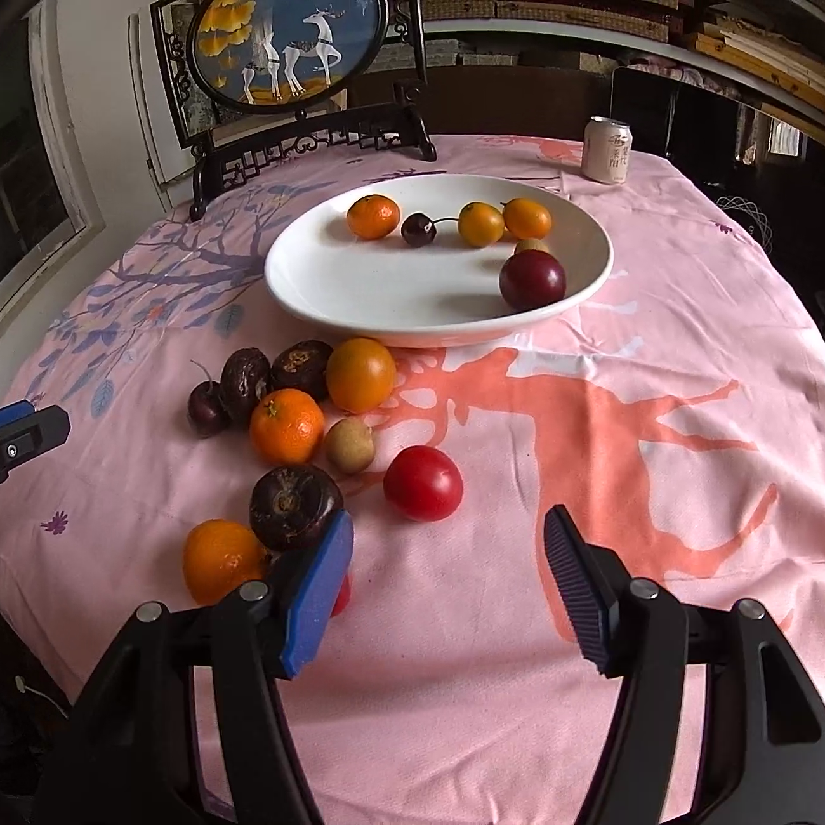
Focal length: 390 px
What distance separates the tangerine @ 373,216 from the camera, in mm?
285 millimeters
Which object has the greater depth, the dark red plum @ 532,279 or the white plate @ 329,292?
The white plate
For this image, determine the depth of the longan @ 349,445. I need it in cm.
16.8 centimeters
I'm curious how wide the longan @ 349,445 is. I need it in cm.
2.5 centimeters
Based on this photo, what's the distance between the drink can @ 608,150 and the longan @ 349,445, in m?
0.484 meters
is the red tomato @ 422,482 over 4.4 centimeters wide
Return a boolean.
False
